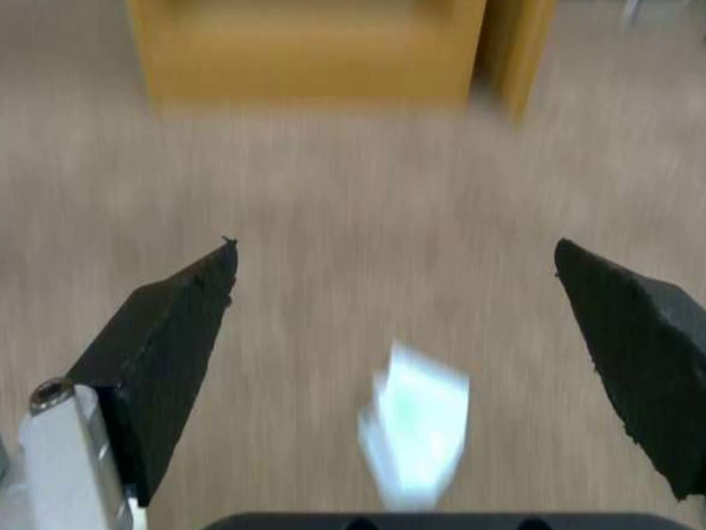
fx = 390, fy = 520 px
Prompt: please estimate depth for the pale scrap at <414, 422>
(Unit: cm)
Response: 37.4

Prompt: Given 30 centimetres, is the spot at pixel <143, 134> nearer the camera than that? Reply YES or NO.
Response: NO

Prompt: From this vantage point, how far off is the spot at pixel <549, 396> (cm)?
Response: 41.4

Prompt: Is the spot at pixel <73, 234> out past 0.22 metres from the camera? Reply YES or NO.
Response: YES

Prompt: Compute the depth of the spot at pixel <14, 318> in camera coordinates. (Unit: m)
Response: 0.411

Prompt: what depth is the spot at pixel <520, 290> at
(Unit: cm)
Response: 49.2

